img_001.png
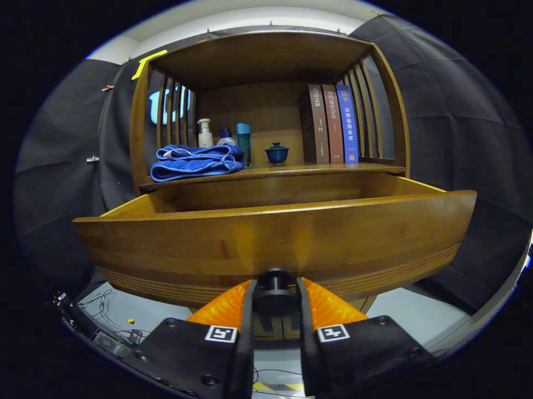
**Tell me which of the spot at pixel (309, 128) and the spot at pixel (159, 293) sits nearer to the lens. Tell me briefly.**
The spot at pixel (159, 293) is nearer the lens.

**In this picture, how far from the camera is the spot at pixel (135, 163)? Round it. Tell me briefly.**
I'd estimate 29 cm.

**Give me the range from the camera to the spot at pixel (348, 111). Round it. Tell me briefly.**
The depth is 40 cm.

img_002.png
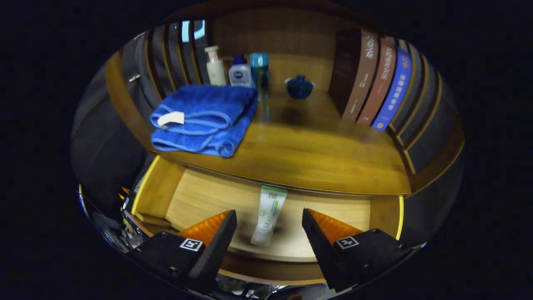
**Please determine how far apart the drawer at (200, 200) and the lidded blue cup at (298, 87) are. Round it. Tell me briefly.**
Looks like 37 cm.

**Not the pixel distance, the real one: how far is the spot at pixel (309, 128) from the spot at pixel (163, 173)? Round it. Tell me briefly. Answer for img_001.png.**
Around 41 cm, point to point.

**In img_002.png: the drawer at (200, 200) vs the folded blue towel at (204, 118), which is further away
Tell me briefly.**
The drawer is more distant.

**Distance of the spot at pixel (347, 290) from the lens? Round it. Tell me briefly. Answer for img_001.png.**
Approximately 14 cm.

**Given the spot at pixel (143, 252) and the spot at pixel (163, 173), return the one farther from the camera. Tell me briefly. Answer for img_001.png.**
The spot at pixel (163, 173), it's more distant.

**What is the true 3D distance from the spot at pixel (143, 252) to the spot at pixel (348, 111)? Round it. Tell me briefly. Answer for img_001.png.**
Somewhere around 54 cm.

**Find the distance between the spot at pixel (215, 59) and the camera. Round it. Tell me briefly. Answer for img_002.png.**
Depth: 23 cm.

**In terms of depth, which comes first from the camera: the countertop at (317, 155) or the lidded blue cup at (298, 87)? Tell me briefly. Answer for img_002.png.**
The countertop sits closer.

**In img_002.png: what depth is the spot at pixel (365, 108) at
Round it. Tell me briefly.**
Looks like 22 cm.

